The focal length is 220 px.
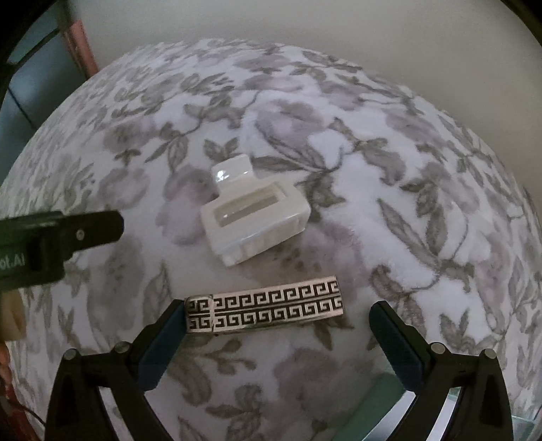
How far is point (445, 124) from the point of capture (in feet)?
0.603

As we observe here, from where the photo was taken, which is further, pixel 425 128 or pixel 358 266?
pixel 425 128

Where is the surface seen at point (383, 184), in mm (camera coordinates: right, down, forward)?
(80, -27, 138)

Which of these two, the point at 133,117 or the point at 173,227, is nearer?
the point at 173,227

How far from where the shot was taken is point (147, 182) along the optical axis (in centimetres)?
15.3

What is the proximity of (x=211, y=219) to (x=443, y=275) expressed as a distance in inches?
5.88

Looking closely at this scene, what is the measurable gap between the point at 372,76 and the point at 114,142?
0.325m

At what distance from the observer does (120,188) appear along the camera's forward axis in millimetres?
153

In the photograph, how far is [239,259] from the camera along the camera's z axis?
0.113 m

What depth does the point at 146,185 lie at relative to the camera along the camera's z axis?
0.152 meters

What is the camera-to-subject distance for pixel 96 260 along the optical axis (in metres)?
0.125

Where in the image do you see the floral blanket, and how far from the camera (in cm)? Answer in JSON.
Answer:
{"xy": [397, 172], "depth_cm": 13.6}

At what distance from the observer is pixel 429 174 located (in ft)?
0.482

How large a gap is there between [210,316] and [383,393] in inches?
3.89

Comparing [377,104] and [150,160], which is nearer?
[150,160]

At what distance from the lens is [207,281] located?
0.387 feet

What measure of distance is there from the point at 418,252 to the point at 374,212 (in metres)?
0.041

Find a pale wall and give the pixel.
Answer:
(309, 20)

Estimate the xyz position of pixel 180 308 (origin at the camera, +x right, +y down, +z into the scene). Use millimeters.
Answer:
(-47, 44, 98)
